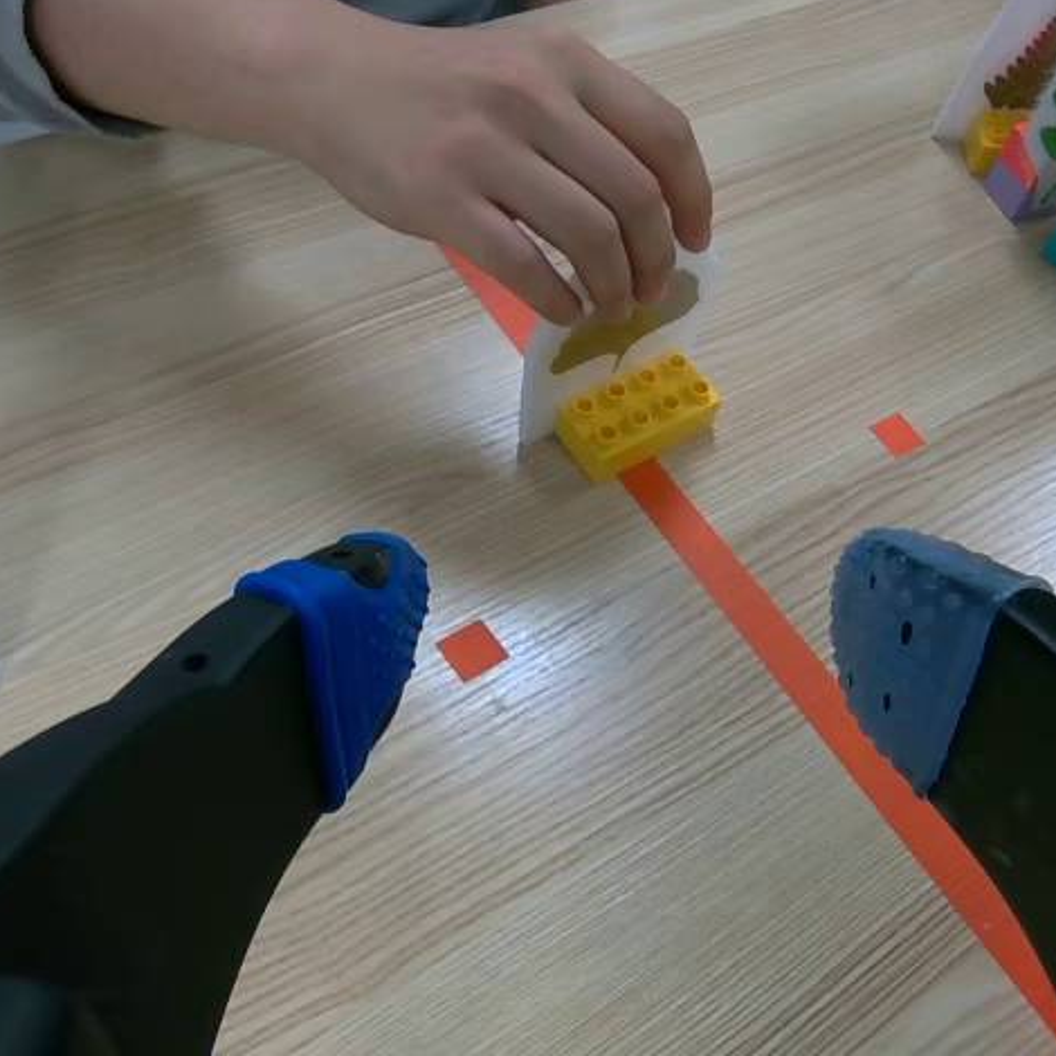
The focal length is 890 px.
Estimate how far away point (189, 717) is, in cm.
8.6
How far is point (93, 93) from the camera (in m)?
0.330
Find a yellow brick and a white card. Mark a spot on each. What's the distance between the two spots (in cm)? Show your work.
Yellow brick: pixel (654, 405), depth ~ 37.4 cm
White card: pixel (569, 358), depth ~ 34.8 cm
Gap in the image plane ~ 3.9 cm
Depth gap = 37.4 - 34.8 = 2.6 cm
Distance = sqrt(gap in the image plane**2 + depth gap**2) = sqrt(3.9**2 + 2.6**2) = 4.7 cm
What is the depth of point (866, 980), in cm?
27.9
